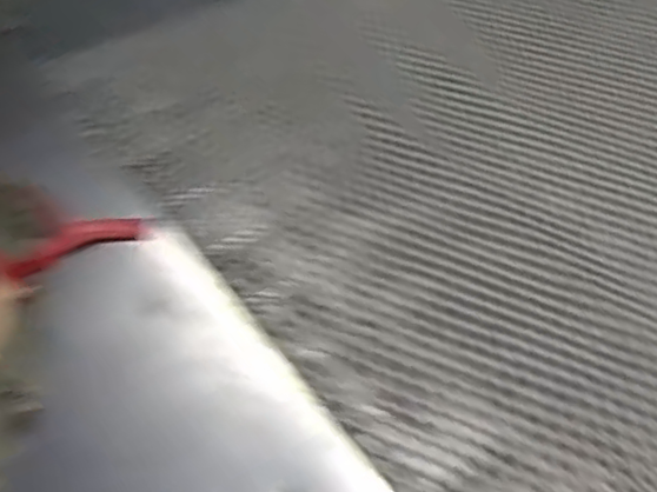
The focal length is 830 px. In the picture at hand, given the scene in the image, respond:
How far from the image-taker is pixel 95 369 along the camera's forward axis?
56.2 cm

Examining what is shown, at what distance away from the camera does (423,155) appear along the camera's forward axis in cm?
77.0

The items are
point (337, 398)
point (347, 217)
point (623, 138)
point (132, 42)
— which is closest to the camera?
point (337, 398)

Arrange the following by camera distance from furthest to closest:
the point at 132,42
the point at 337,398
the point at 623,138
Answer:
the point at 132,42 > the point at 623,138 > the point at 337,398

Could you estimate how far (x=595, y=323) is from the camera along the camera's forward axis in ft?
2.16

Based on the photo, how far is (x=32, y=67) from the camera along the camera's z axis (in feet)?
2.62

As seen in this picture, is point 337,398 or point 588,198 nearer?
point 337,398

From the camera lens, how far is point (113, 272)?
0.62m

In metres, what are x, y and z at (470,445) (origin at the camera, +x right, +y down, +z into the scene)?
(0.098, 0.138, 0.578)

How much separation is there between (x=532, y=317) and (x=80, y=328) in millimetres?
342

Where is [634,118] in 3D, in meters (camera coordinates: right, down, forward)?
(0.298, -0.124, 0.830)

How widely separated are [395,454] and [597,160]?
1.276 ft

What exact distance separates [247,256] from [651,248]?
343 mm

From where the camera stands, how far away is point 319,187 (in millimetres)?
742

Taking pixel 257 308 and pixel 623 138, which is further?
pixel 623 138

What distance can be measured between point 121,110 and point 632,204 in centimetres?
47.9

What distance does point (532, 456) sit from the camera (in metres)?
0.57

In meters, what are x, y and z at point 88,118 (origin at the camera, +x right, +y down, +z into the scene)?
(-0.222, -0.119, 0.771)

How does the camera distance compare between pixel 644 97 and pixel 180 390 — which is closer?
pixel 180 390

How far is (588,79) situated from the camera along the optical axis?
2.762 ft

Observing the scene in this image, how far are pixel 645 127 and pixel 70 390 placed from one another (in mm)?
591

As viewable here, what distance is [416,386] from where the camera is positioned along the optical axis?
608 mm

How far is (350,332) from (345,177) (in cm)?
16.7
